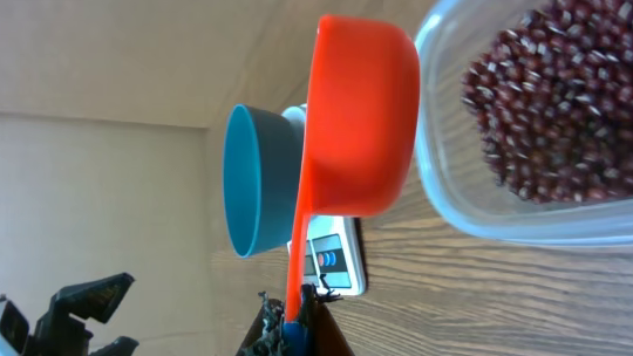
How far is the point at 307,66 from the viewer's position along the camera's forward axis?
19.73 inches

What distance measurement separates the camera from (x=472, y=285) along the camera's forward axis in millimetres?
258

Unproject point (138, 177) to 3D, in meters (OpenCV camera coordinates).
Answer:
(-0.517, -0.002, 1.090)

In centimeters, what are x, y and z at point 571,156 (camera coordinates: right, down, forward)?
(11.3, -1.0, 17.1)

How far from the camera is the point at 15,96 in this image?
86.9 cm

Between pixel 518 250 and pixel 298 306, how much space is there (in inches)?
7.57

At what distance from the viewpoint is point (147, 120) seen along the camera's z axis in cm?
106.4

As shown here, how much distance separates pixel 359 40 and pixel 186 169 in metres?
1.13

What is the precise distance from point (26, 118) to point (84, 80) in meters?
0.33

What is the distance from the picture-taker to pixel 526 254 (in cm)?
22.3

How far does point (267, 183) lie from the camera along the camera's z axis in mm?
342

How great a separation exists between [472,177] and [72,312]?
1.499ft

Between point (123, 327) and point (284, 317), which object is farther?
point (123, 327)

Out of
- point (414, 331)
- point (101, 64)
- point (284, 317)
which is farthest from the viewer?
point (101, 64)

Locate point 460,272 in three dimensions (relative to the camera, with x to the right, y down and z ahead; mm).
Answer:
(100, 66, 268)

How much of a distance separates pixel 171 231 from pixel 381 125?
1.12 meters

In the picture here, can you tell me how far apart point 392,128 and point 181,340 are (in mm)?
1163

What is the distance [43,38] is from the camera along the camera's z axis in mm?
657

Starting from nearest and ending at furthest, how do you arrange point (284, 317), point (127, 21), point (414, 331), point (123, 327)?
1. point (284, 317)
2. point (414, 331)
3. point (127, 21)
4. point (123, 327)

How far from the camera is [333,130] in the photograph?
0.314 feet

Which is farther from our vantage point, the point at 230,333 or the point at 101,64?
the point at 230,333

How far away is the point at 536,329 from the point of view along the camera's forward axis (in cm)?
21.7

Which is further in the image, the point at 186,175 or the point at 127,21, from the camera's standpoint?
the point at 186,175
